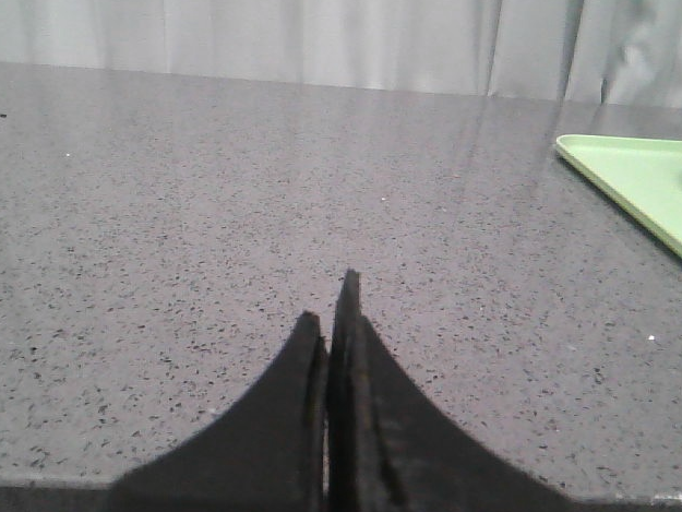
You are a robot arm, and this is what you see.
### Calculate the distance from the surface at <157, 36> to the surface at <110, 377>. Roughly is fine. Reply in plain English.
~24 in

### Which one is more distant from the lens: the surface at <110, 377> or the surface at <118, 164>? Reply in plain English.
I think the surface at <118, 164>.

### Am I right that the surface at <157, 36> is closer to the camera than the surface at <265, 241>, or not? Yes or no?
no

